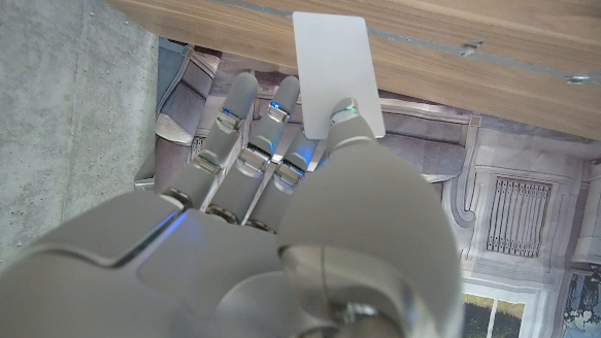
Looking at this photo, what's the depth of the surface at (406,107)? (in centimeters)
60.0
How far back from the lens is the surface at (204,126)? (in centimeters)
64.1
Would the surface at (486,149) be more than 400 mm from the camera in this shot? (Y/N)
Y.
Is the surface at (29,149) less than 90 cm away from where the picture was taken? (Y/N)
Y.
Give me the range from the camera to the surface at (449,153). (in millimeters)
614
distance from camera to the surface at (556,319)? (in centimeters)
62.5
